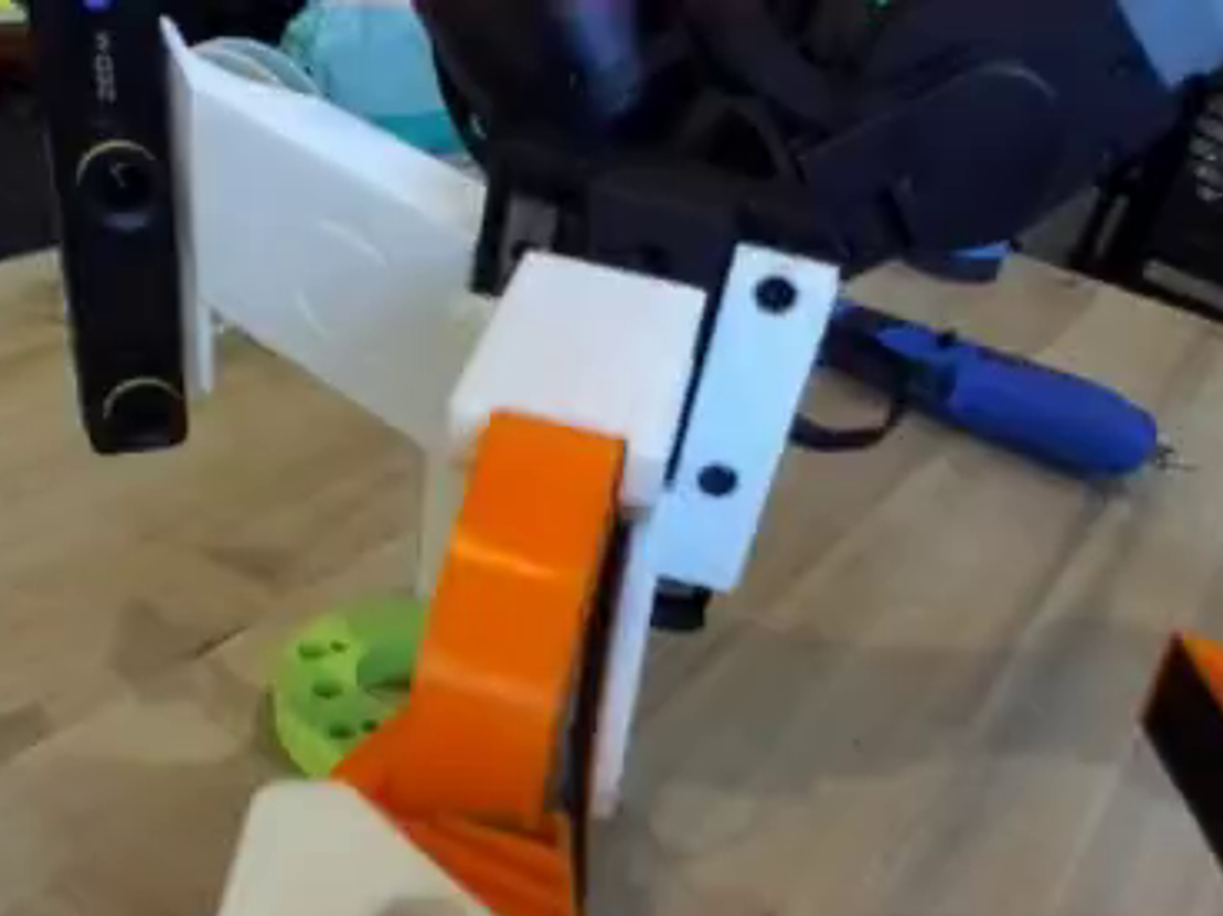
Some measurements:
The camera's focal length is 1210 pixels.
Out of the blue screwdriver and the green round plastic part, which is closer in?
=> The green round plastic part sits closer.
